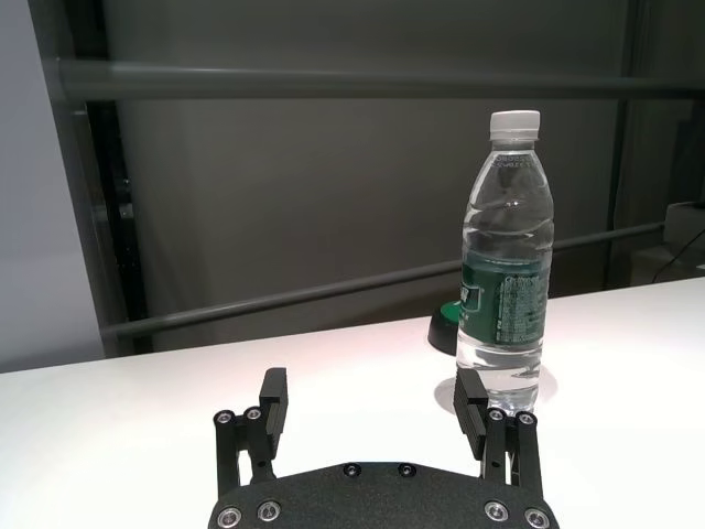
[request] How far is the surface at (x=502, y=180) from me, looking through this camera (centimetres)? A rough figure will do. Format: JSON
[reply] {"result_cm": 29}
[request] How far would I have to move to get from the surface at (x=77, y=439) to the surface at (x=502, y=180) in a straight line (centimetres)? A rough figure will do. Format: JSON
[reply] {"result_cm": 37}
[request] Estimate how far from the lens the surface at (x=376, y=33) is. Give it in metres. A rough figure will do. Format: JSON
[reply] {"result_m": 0.91}
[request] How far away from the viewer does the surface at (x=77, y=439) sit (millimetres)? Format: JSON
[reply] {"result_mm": 334}
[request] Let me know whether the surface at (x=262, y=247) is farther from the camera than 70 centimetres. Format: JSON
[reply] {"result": true}
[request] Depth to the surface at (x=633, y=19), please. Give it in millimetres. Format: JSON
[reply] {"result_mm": 1148}
